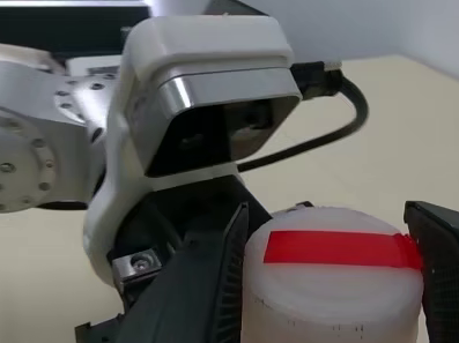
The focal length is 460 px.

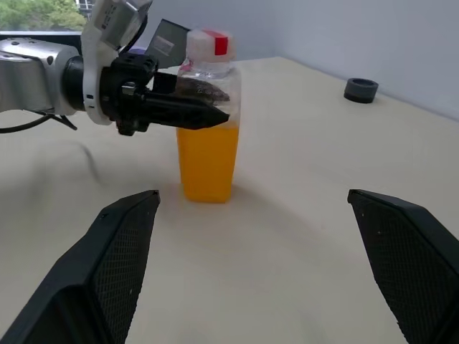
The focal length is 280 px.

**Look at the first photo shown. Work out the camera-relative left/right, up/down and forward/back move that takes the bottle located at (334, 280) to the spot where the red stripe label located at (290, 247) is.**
left by 0.008 m, then up by 0.005 m, then forward by 0.009 m

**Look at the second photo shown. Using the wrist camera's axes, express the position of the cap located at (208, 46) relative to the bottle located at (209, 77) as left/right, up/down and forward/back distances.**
left by 0.001 m, then up by 0.024 m, then back by 0.008 m

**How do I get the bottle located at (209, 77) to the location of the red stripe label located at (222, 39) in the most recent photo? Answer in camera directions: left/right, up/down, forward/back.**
right by 0.011 m, then up by 0.029 m, then back by 0.008 m

